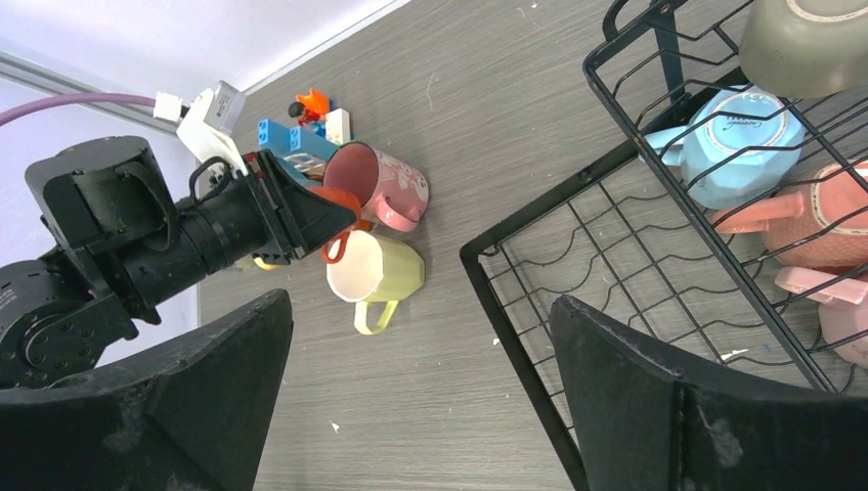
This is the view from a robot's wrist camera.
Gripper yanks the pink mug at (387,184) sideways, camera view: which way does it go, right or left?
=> right
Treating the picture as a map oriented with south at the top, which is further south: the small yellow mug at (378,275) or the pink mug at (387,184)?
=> the pink mug
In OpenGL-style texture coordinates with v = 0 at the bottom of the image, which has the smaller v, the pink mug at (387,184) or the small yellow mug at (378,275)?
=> the small yellow mug
